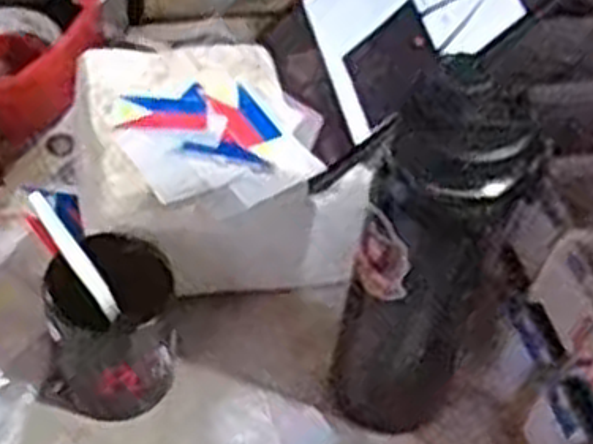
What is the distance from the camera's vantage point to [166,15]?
41.12 inches

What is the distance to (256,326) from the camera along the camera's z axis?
0.830 metres

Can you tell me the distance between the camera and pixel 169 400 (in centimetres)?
75.6

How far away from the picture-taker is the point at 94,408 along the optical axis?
74.3 centimetres

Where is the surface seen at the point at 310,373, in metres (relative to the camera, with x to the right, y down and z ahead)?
(0.010, 0.112, 0.840)

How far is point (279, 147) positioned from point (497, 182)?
19.7 centimetres

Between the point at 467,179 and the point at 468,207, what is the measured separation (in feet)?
0.081

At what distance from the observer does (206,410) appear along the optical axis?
753mm

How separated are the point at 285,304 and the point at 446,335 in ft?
0.556

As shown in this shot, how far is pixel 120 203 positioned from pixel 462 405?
27.0cm

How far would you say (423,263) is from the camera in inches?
25.14

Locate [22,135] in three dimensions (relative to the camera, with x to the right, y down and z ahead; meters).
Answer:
(-0.220, -0.070, 0.903)

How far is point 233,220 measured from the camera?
0.735 metres

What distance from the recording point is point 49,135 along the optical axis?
90.4 centimetres

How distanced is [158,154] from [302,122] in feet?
0.335

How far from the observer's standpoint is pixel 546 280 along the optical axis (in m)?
0.706

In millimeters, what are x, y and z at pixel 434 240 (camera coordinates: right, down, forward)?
(74, 10, 624)
